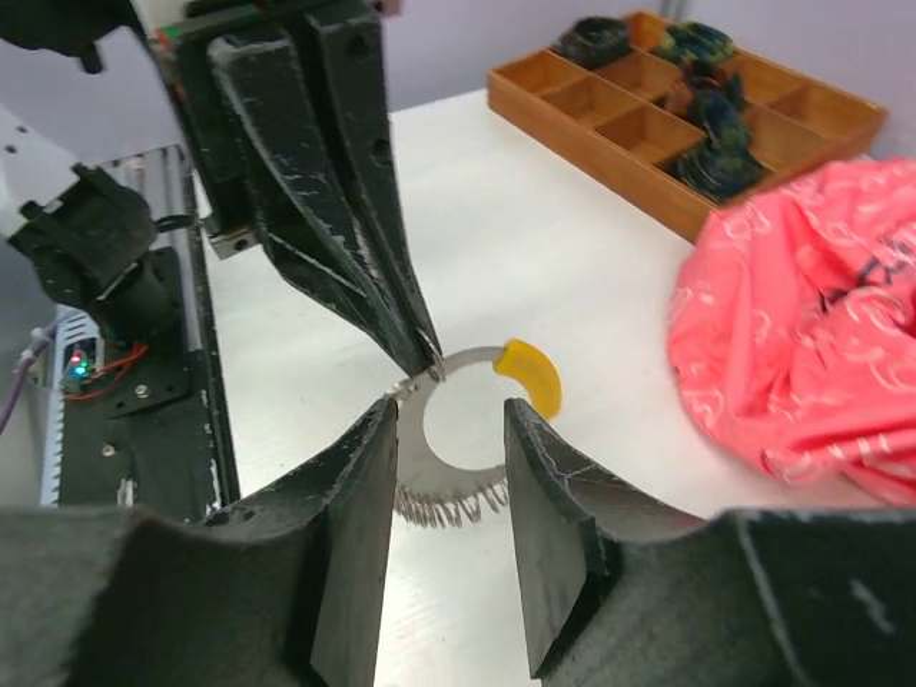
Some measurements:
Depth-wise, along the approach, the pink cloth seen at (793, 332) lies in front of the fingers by 0.200 metres.
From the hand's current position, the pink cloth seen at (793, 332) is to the right.
